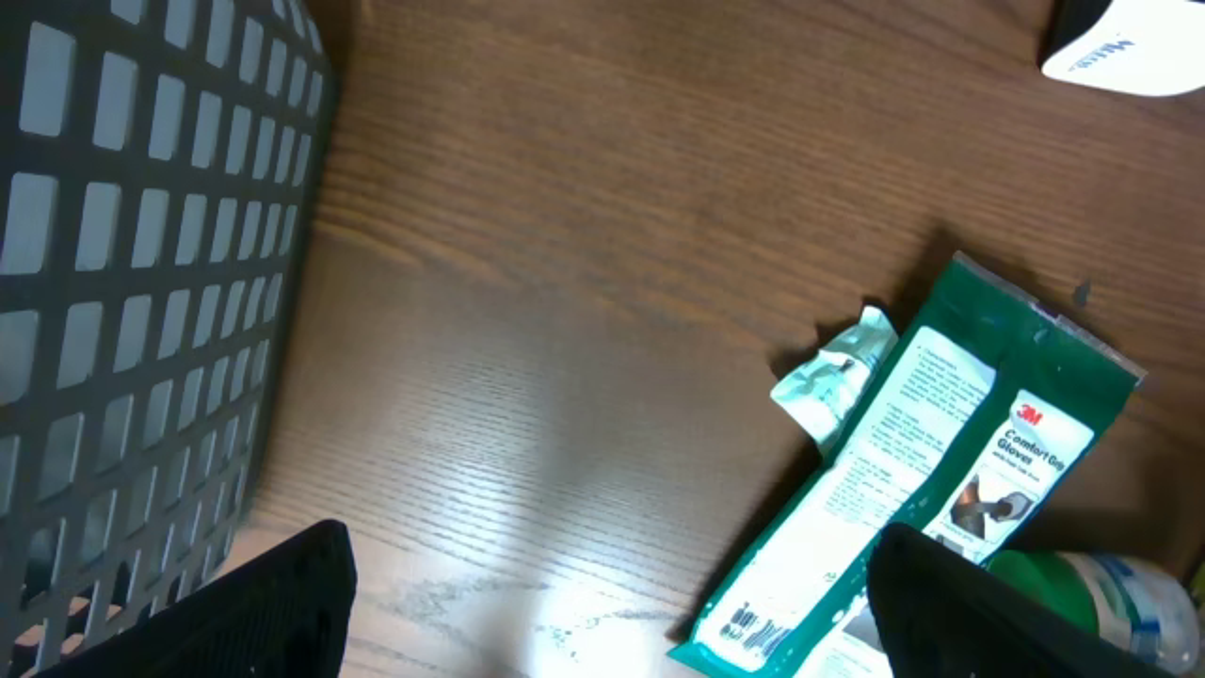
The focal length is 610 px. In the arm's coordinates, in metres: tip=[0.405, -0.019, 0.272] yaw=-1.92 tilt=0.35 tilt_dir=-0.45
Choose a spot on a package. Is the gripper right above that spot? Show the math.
Package: pixel (818, 392)
Going straight down, the gripper lands at: (586, 343)
Gap right in the image ≈ 0.134 m
Gap up in the image ≈ -0.024 m
Image right, in the arm's axes = (cos(yaw), sin(yaw)) = (cos(-1.92), sin(-1.92)) = (-0.342, -0.940)
Image up, in the arm's axes = (-sin(yaw), cos(yaw)) = (0.940, -0.342)
Move = gap right * image right + gap up * image up = 0.134 * (-0.342, -0.940) + (-0.024) * (0.940, -0.342) = (-0.068, -0.118) m
Goal = tip + move = (0.405, -0.019) + (-0.068, -0.118) = (0.337, -0.137) m
Distance to move = sqrt((-0.068)^2 + (-0.118)^2) = 0.136 m
Lined up (within 0.02 m)? 0.136 >= 0.02, so no
